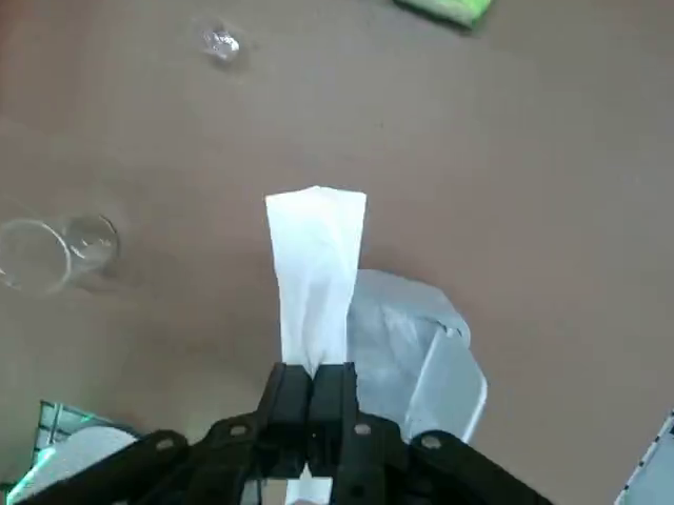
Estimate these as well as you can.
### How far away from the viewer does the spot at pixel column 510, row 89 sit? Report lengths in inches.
about 17in

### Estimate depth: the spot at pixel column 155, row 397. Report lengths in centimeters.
about 54cm

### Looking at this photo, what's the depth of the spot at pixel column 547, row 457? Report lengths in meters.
about 0.53m

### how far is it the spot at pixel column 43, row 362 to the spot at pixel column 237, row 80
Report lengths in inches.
about 18in

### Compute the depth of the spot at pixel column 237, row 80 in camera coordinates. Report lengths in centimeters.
about 45cm

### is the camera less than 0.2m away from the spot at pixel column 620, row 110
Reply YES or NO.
NO

